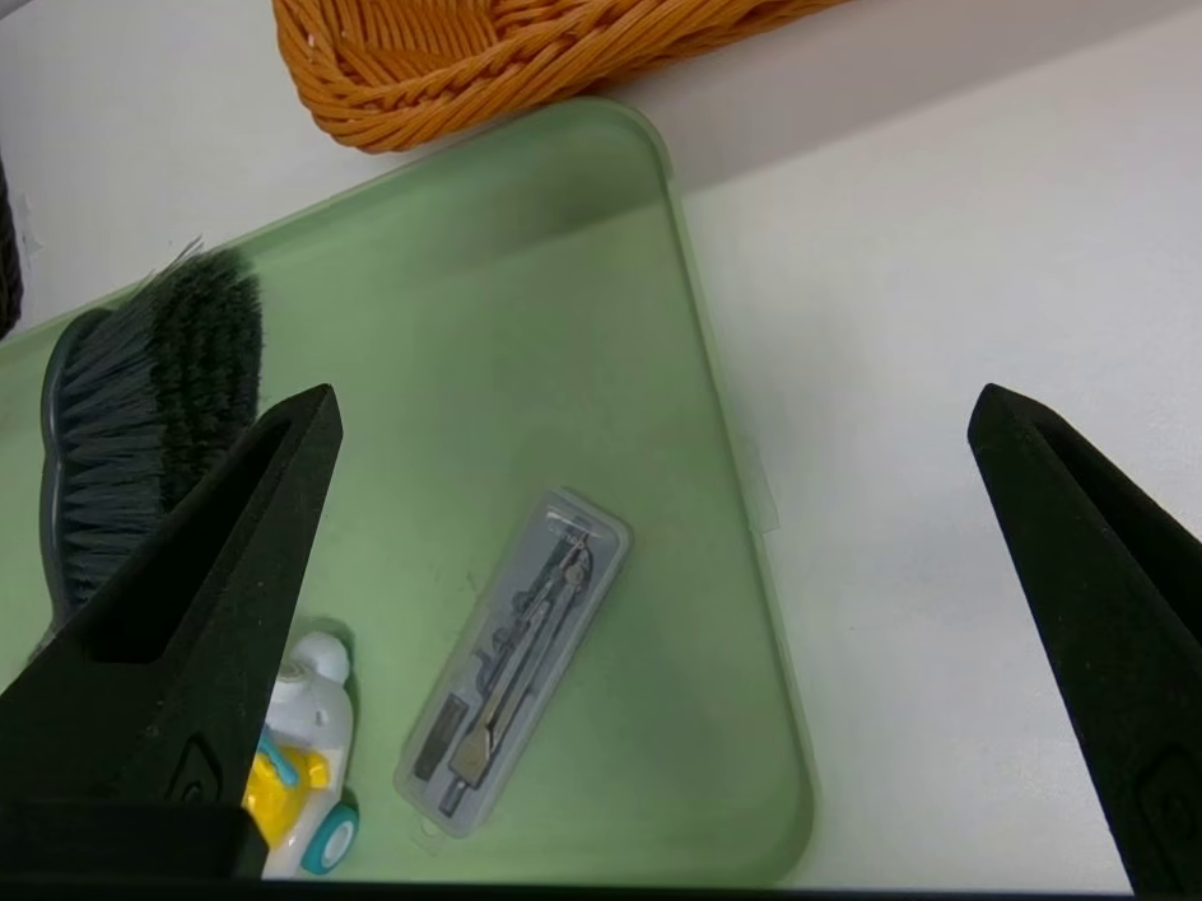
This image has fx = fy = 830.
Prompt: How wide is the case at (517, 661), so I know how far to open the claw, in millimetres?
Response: My estimate is 39 millimetres.

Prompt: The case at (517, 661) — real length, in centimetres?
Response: Roughly 12.6 centimetres.

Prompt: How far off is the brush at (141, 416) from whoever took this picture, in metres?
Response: Estimated at 0.291 metres.

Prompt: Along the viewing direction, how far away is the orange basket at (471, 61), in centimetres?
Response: Roughly 21.0 centimetres from the viewpoint.

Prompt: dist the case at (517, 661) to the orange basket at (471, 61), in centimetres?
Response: Roughly 18.6 centimetres in a straight line.

